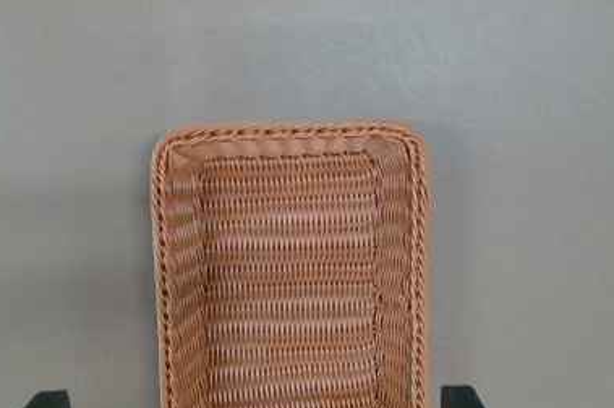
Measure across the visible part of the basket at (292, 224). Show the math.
Physical size ≈ 24.3 cm
Edges: (157, 307), (424, 303)
Size in pixels = sqrt((424 - 157)^2 + (307 - 303)^2) = 267 px
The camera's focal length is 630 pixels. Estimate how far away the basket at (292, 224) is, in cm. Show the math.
Depth = focal length * physical size / size in pixels = 630 * 24.3 / 267 = 57.3 cm
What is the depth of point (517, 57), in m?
0.609
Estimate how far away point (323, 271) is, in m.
0.624
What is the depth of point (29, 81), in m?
0.603
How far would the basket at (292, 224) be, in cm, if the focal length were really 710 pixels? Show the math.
Depth = focal length * physical size / size in pixels = 710 * 24.3 / 267 = 64.6 cm
